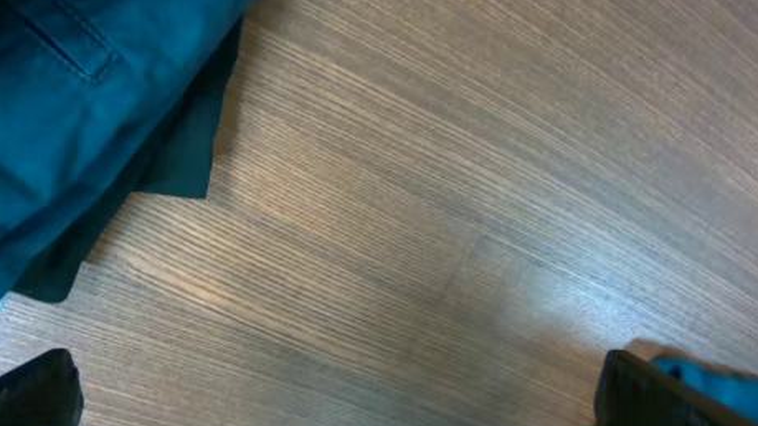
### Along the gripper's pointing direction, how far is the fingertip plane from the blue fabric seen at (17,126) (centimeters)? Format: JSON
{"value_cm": 8.5}

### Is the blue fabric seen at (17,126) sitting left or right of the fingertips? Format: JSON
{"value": "left"}

